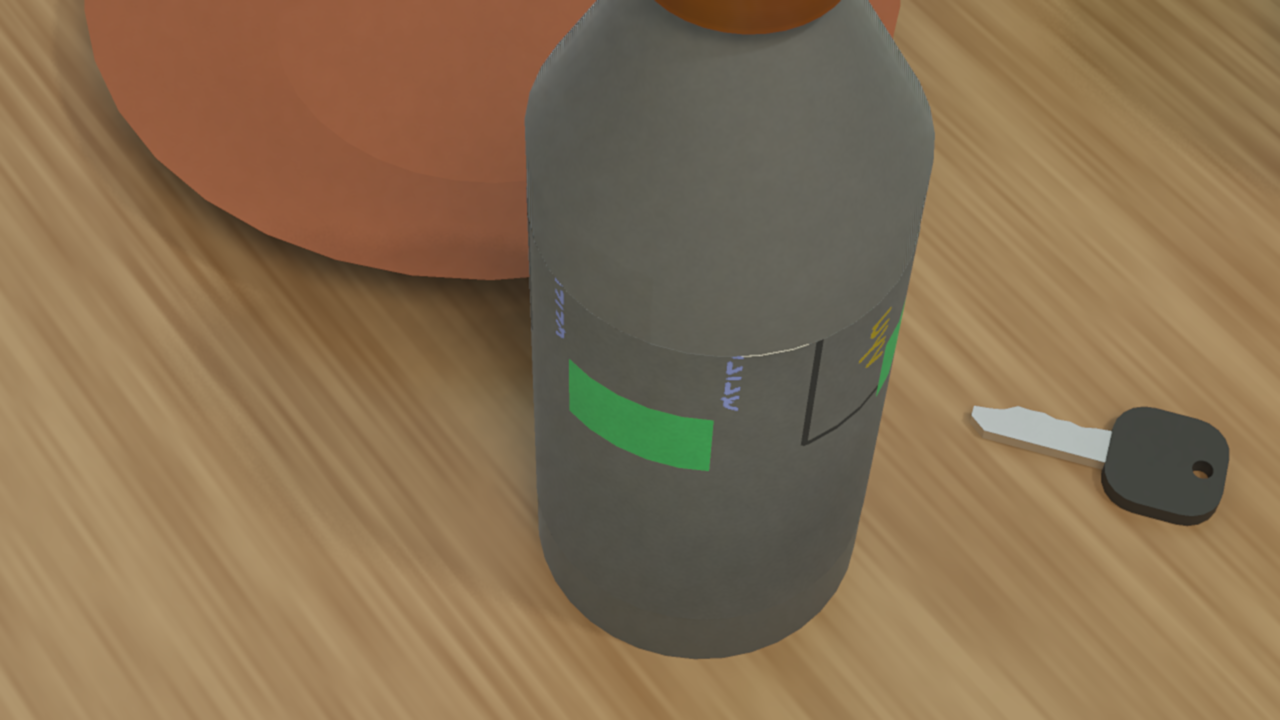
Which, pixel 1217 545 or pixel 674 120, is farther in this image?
pixel 1217 545

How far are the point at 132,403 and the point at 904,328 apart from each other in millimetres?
149

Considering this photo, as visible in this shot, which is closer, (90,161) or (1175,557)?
(1175,557)

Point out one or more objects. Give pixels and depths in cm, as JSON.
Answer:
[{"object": "key", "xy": [1129, 456], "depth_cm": 39.9}]

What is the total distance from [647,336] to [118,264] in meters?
0.16

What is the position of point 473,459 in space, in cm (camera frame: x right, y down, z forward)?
(-3.1, 1.9, 40.0)

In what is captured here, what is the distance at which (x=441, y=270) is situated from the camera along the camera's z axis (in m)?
0.40

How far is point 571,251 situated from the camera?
0.978ft

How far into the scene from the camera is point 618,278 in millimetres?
294

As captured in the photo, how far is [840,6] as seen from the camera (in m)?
0.28

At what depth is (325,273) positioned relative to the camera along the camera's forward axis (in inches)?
16.70

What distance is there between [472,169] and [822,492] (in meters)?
0.13

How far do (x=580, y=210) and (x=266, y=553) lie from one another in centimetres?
12.6

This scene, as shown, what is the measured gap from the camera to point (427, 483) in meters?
0.40

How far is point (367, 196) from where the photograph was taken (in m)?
0.42

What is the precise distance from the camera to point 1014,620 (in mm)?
383

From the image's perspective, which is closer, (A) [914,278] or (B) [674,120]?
(B) [674,120]

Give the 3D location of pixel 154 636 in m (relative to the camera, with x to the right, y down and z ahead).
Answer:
(-0.086, 0.049, 0.377)
